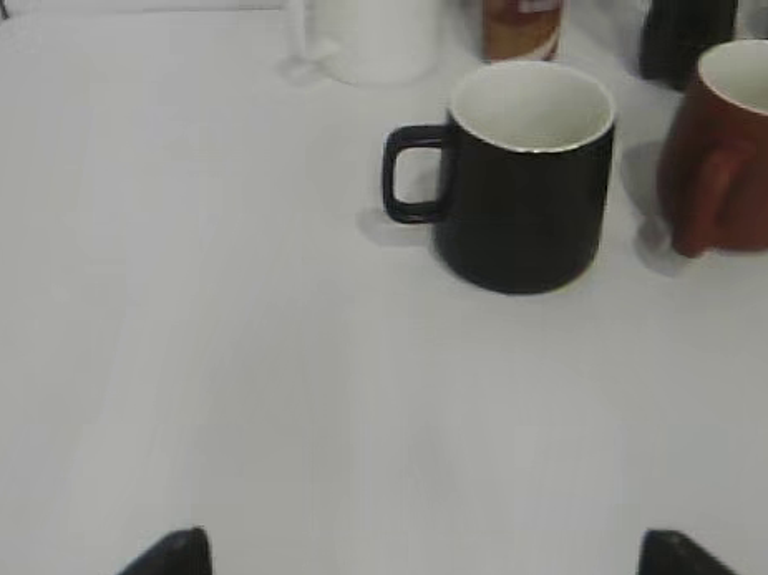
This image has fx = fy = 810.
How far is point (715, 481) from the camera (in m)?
0.340
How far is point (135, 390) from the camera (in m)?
0.374
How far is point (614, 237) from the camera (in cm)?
44.8
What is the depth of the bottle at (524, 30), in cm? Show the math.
Real size: about 5.1 cm
Endpoints: (483, 30), (559, 30)
Apparent size = 559 - 483 = 76 px
Depth = focal length * real size / apparent size = 810 * 5.1 / 76 = 54.4 cm
